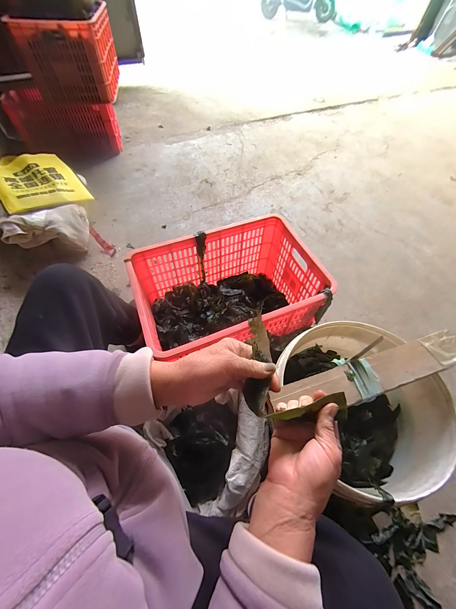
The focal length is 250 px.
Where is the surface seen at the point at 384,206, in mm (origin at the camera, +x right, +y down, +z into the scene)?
(841, -531, 1328)

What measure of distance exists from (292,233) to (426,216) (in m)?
1.010

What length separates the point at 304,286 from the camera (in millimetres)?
802

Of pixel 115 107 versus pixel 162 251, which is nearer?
pixel 162 251

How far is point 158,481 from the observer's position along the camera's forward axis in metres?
0.279

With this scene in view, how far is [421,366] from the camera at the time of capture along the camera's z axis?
16.83 inches

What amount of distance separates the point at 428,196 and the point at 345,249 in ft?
2.361

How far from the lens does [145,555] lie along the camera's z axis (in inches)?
8.98

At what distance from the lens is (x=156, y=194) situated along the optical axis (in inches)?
51.12

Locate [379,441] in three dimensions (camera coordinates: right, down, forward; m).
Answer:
(0.310, 0.279, 0.507)

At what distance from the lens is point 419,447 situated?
1.571ft

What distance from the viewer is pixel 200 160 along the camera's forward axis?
151.0 cm

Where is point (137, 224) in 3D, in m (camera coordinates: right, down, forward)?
(-0.427, -0.380, 1.169)

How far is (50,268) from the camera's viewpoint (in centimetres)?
44.6

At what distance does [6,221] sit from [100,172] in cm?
68.2

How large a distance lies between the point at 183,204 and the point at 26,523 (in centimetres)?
130.1

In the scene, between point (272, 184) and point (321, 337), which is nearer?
point (321, 337)

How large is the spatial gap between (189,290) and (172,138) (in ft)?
4.473

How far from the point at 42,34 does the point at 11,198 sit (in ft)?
2.381

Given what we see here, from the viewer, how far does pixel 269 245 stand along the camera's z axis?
0.917 metres

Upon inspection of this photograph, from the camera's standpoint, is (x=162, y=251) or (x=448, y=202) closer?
(x=162, y=251)

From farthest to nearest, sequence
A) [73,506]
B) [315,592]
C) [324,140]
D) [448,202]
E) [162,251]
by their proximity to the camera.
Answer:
[324,140] → [448,202] → [162,251] → [315,592] → [73,506]

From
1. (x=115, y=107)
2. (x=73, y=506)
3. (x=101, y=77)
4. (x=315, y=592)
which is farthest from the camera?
(x=115, y=107)
